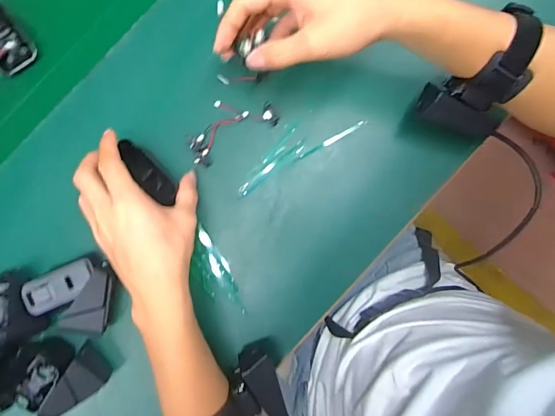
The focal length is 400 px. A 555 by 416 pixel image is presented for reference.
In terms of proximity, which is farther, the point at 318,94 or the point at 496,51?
the point at 318,94

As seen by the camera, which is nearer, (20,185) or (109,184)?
(109,184)

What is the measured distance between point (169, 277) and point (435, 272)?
35.7cm

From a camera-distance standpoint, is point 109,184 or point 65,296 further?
point 65,296

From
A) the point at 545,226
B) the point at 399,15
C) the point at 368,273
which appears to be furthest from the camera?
the point at 545,226

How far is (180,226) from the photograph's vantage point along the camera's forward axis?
1.123 ft

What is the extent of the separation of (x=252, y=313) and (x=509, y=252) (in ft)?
3.497

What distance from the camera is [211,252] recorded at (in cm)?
40.5

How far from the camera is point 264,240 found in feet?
1.344

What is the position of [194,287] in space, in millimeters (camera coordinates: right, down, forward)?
(-84, 81, 404)

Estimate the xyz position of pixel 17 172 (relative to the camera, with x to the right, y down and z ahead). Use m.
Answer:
(-0.268, -0.037, 0.409)

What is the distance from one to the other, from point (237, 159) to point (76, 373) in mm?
252

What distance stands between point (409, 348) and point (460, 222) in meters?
0.934

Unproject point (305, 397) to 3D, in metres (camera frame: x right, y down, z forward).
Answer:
(0.036, 0.247, 0.516)

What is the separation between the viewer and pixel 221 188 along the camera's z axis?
409mm

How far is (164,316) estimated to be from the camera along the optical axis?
323mm

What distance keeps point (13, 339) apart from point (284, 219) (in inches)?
10.80

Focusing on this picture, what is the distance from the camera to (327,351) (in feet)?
1.631

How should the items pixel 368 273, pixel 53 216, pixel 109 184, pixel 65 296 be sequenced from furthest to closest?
pixel 368 273 > pixel 53 216 > pixel 65 296 > pixel 109 184

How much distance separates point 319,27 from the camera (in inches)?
11.41

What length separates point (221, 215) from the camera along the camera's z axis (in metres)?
0.409

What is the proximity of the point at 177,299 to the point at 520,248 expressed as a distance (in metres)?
1.143

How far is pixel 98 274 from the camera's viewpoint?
37.5 centimetres
